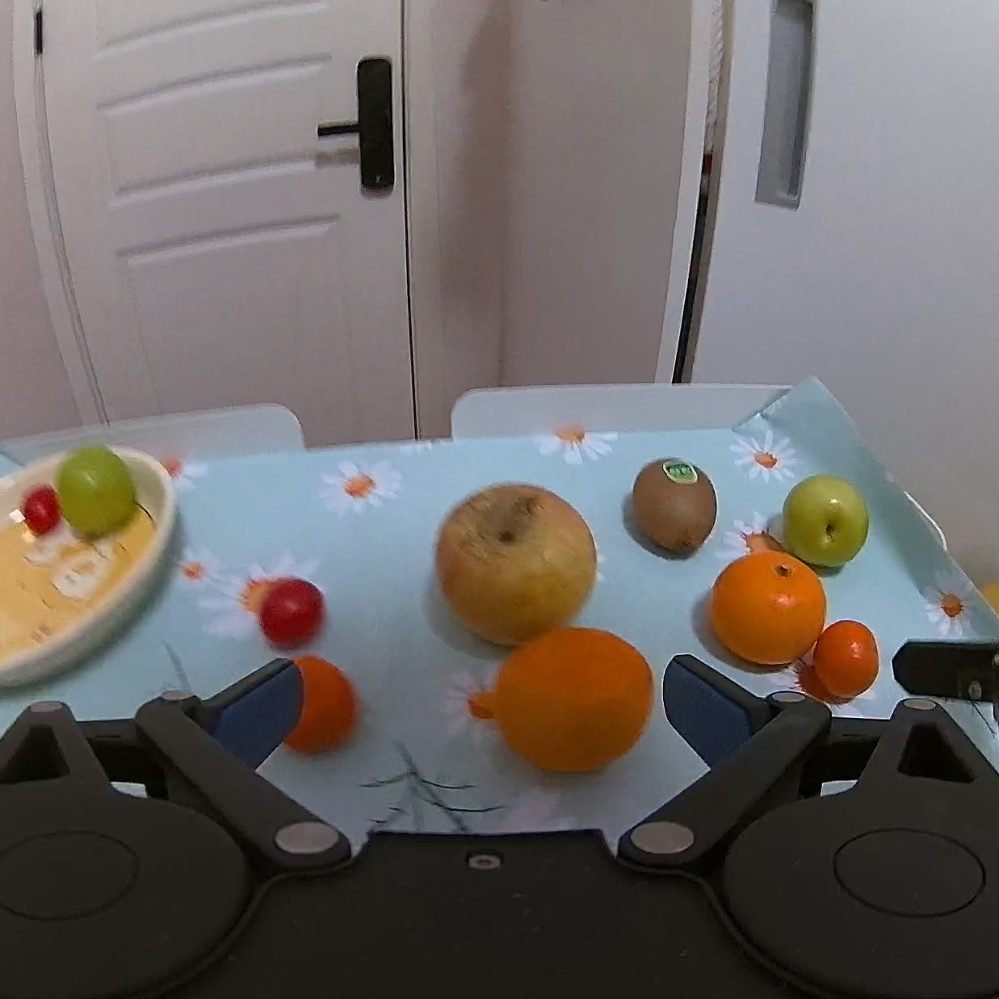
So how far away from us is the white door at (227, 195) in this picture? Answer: That's 98.1 cm.
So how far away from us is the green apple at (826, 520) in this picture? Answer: That's 29.5 cm.
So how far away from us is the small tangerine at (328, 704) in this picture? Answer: That's 21.8 cm.
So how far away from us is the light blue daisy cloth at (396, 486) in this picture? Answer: That's 37.1 cm.
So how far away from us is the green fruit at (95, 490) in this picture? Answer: That's 30.0 cm.
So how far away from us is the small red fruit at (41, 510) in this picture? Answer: That's 31.4 cm.
